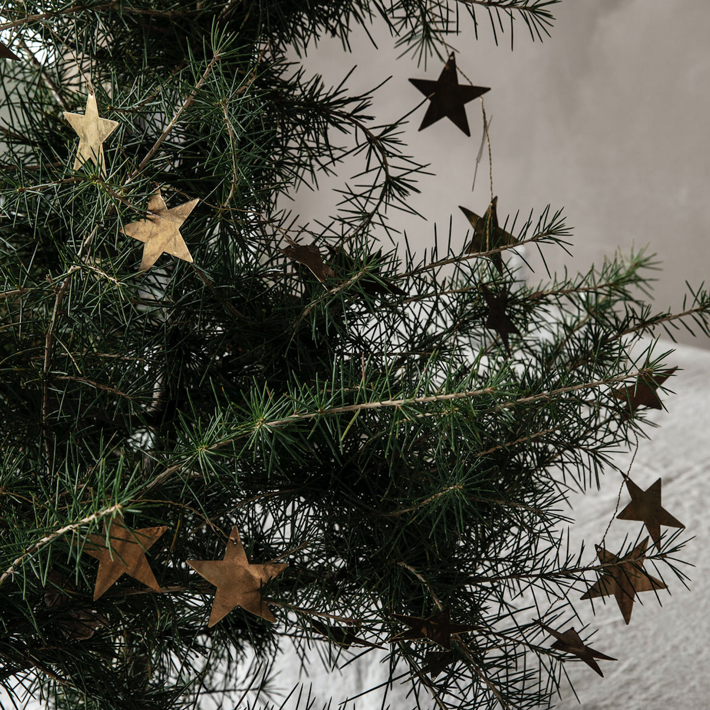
<question>Please tell me the depth of the thin brown branch at (175, 119) as seen from the camera.
A: 123 cm B: 62 cm</question>
<answer>B: 62 cm</answer>
<question>Camera distance of the five-pointed star at (236, 581)?
A: 31 cm B: 66 cm</question>
<answer>B: 66 cm</answer>
<question>At what distance from the camera does the dark metal star at (430, 628) appear?
A: 143 cm B: 69 cm</question>
<answer>B: 69 cm</answer>
<question>How long would a straight line from the thin brown branch at (175, 119) to the five-pointed star at (236, 581) be?
A: 27 cm B: 18 cm</question>
<answer>A: 27 cm</answer>
<question>What's the z-distance of the point at (352, 491) from the camera?
A: 149 cm B: 39 cm C: 291 cm D: 76 cm</question>
<answer>D: 76 cm</answer>
